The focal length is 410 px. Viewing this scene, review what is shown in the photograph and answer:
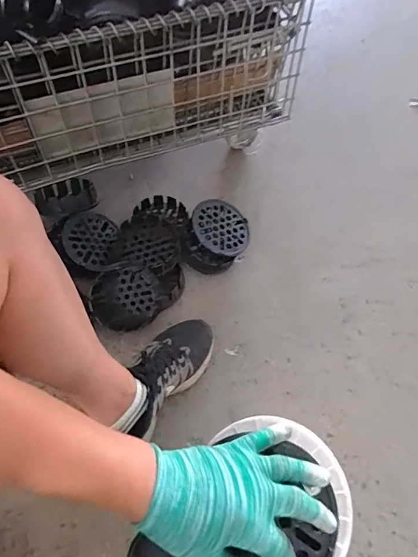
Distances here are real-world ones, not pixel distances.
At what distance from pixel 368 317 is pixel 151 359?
0.452 m

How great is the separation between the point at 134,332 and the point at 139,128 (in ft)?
1.248

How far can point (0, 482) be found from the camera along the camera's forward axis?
0.293 meters

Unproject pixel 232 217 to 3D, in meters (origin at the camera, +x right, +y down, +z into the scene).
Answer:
(0.050, -0.130, 0.870)

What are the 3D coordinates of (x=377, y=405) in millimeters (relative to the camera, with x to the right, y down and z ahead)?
(315, 236, 761)

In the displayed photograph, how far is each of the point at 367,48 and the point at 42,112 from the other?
104.9cm

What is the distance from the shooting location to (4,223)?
0.372 m

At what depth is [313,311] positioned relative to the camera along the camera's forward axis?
837 mm

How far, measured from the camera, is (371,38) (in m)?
1.275

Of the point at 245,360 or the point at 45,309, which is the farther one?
the point at 245,360

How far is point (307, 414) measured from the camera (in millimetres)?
751

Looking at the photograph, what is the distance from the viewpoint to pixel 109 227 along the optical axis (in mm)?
847

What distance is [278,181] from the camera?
1009 mm

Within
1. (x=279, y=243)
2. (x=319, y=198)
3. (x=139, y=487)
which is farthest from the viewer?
(x=319, y=198)

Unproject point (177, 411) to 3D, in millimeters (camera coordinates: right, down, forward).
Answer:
(-58, 244, 751)

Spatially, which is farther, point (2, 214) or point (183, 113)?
point (183, 113)

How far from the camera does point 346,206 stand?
977 millimetres

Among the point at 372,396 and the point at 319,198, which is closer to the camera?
the point at 372,396

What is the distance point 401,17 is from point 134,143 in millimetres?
1268

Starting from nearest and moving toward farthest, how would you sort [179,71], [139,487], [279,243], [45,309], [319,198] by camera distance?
[139,487]
[45,309]
[179,71]
[279,243]
[319,198]

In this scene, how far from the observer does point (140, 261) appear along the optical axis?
82.0cm

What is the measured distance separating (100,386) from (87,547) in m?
0.282

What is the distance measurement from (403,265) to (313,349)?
0.945 ft
